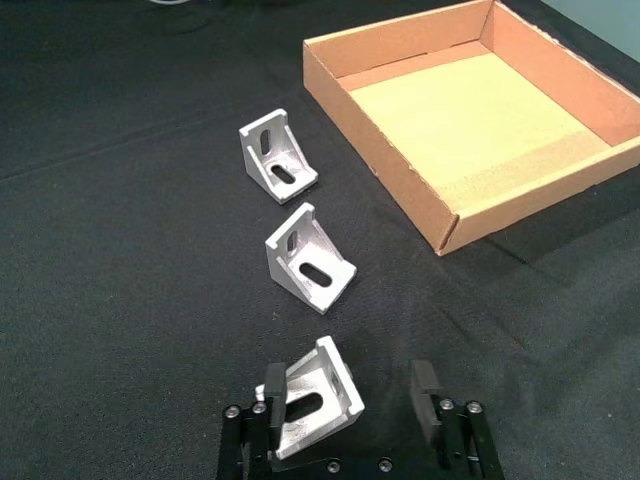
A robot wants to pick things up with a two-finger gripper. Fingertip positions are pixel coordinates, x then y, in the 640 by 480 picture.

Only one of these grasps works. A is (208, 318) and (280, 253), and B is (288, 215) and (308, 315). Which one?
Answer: B

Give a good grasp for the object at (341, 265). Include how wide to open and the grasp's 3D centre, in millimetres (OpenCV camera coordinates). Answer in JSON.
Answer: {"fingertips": [[267, 312], [335, 215]], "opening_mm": 77, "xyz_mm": [-9, 11, 234]}

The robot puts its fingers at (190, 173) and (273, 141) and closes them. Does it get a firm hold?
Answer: No

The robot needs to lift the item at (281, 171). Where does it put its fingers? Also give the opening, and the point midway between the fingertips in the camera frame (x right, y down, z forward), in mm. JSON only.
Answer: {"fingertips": [[247, 187], [311, 146]], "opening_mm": 58, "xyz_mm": [-27, -52, 276]}

